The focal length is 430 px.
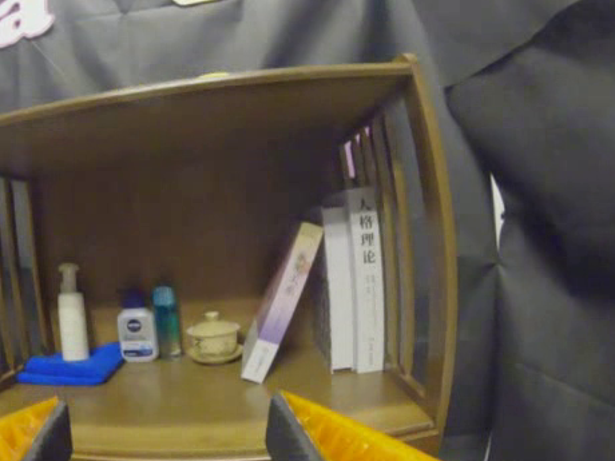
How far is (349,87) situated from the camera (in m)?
0.41

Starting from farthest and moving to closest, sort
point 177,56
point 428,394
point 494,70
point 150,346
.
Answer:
1. point 177,56
2. point 494,70
3. point 150,346
4. point 428,394

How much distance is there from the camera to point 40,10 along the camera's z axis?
3.233 feet

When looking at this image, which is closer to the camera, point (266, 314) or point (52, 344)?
point (266, 314)

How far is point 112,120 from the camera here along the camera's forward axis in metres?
0.40

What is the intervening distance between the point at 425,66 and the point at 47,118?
1.06 m

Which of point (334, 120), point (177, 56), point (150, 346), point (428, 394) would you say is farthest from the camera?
point (177, 56)

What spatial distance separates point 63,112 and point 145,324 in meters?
0.42

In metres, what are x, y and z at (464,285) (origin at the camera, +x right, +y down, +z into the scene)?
(0.415, 0.154, 1.049)

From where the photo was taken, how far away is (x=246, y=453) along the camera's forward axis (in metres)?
0.35

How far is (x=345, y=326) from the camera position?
549mm

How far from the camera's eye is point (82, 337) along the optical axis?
609 millimetres

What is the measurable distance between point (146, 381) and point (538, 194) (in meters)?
0.90

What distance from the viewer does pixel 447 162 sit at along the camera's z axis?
108.6cm

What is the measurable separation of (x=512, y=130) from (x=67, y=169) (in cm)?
94.5

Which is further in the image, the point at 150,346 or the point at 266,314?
the point at 150,346

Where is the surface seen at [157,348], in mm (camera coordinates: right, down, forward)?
(-234, 221, 643)

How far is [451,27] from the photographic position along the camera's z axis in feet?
3.33

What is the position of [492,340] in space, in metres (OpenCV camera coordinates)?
(0.503, 0.309, 1.007)

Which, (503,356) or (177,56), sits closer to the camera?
(503,356)

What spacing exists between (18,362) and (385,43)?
127.6 centimetres

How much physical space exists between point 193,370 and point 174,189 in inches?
13.20

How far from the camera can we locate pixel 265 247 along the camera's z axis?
698 millimetres
